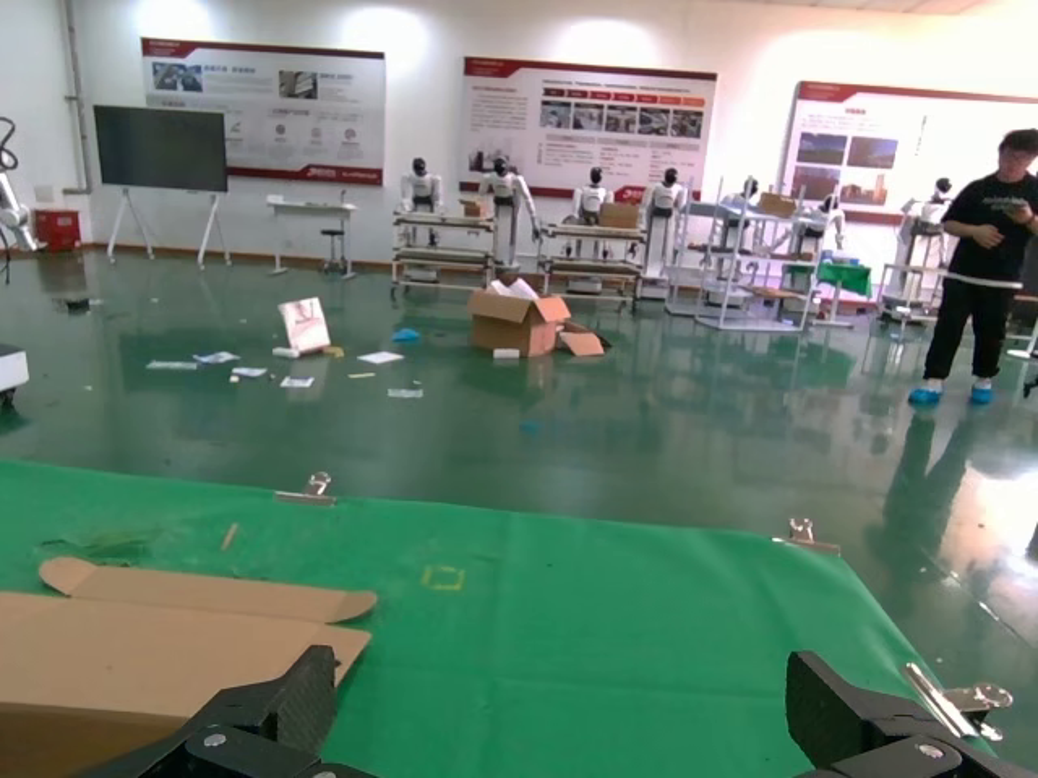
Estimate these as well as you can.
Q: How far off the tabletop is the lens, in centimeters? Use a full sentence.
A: The camera is 36.3 centimeters above the tabletop.
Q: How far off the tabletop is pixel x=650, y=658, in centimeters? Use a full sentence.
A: Pixel x=650, y=658 is 0.0 centimeters above the tabletop.
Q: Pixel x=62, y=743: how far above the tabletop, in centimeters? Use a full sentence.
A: Pixel x=62, y=743 is 3.2 centimeters above the tabletop.
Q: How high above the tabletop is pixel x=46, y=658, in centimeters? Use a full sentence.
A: Pixel x=46, y=658 is 4.0 centimeters above the tabletop.
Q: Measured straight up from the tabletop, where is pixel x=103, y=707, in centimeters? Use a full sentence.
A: Measured up from the tabletop, pixel x=103, y=707 is at 5.3 centimeters.
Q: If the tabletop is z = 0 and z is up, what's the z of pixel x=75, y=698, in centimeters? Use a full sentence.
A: Measured up from the tabletop, pixel x=75, y=698 is at 5.2 centimeters.
